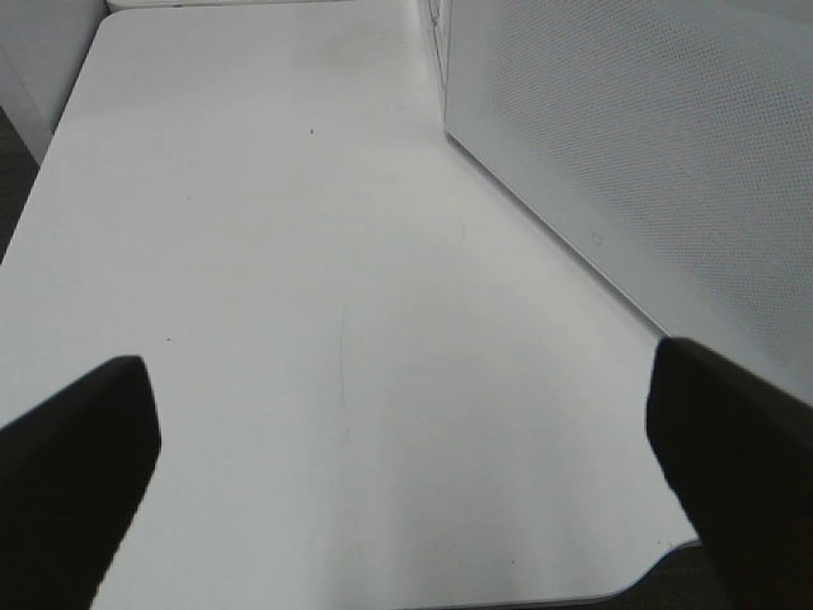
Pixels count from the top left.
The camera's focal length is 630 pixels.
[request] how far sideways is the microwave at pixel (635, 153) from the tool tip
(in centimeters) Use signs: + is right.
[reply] 14
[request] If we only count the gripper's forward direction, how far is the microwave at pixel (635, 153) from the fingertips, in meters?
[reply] 0.26
